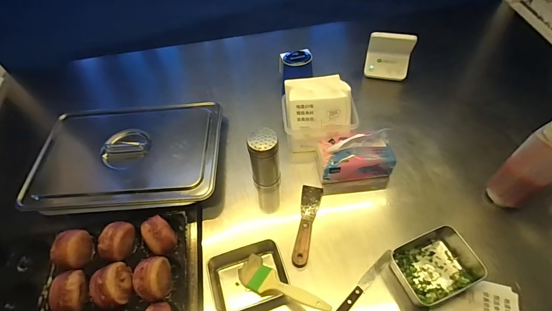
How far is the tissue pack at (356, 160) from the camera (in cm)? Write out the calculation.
Edge pixels: (318, 162), (393, 151)
True size: about 17.0 cm
Size in pixels = sqrt((393 - 318)^2 + (162 - 151)^2) = 76 px
Focal length: about 310 px
Distance = focal length * true size / size in pixels = 310 * 17.0 / 76 = 69.3 cm
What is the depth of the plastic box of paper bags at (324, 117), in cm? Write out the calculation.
Edge pixels: (312, 77), (312, 151)
True size: about 18.3 cm
Size in pixels = 151 - 77 = 74 px
Distance = focal length * true size / size in pixels = 310 * 18.3 / 74 = 76.7 cm
